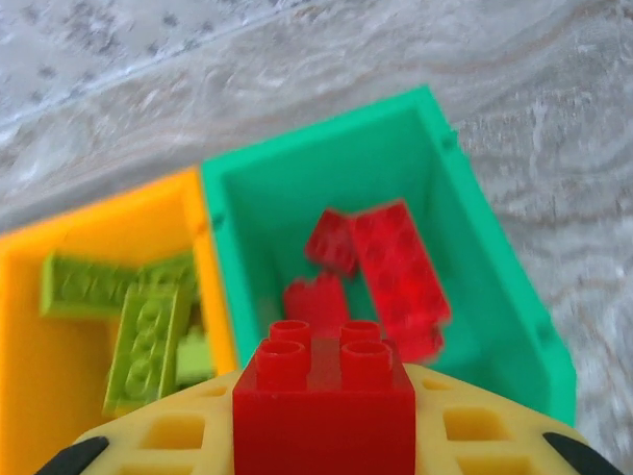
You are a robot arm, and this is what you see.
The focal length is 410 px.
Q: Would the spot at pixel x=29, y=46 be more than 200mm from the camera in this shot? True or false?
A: true
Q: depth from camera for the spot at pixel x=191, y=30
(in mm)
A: roughly 353mm
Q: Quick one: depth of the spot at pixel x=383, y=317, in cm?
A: roughly 19.1cm
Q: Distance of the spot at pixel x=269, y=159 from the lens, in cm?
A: roughly 20.1cm
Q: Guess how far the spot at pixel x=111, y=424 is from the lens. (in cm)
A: roughly 6.9cm
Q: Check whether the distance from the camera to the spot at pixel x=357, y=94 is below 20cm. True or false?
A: false
